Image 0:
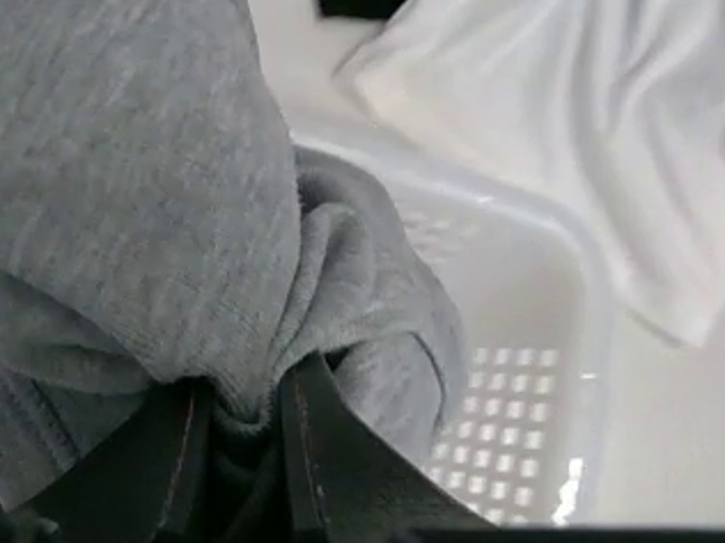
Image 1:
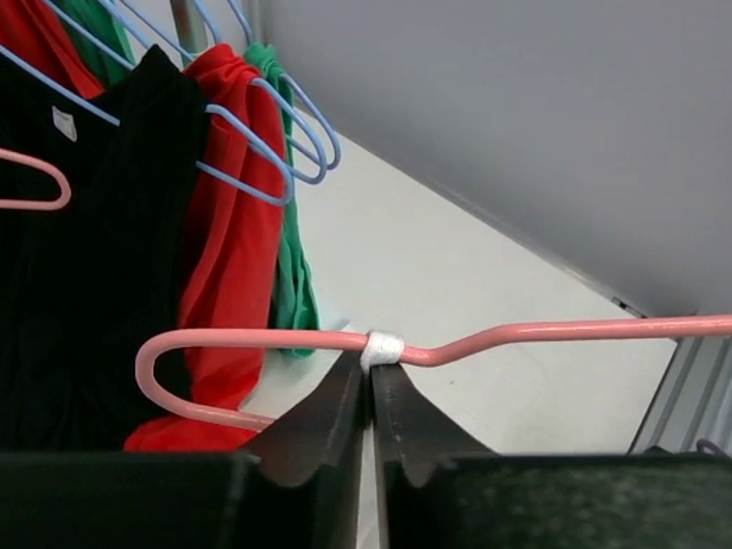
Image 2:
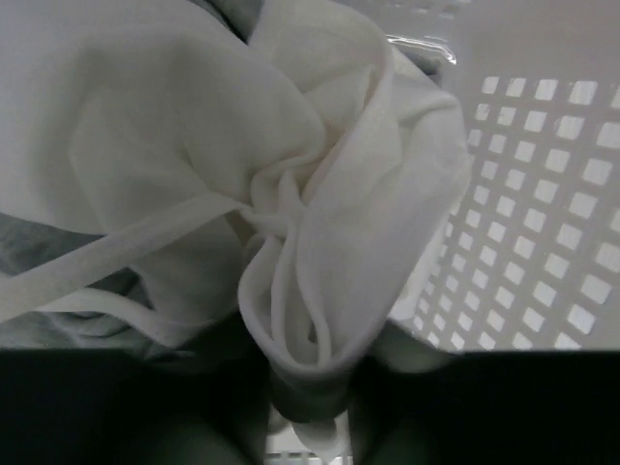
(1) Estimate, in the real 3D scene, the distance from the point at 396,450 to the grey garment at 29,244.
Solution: Approximately 5.7 inches.
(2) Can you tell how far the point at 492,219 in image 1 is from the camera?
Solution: Somewhere near 29.4 inches.
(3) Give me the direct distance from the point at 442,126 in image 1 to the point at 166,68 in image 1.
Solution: Somewhere around 20.7 inches.
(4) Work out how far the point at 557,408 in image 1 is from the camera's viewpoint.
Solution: Roughly 22.3 inches.
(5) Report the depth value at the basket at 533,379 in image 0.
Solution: About 13.6 inches from the camera.
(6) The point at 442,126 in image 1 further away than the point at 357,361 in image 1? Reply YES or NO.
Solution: YES
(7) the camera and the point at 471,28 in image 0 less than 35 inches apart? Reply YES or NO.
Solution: YES
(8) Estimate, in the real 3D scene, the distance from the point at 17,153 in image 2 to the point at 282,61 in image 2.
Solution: Roughly 3.2 inches.
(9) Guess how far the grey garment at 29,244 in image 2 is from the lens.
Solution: 5.4 inches or so.
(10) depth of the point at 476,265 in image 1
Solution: Roughly 26.3 inches from the viewpoint.
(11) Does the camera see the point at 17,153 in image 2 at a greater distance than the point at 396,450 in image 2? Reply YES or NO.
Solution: YES
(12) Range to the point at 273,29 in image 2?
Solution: The depth is 4.5 inches.
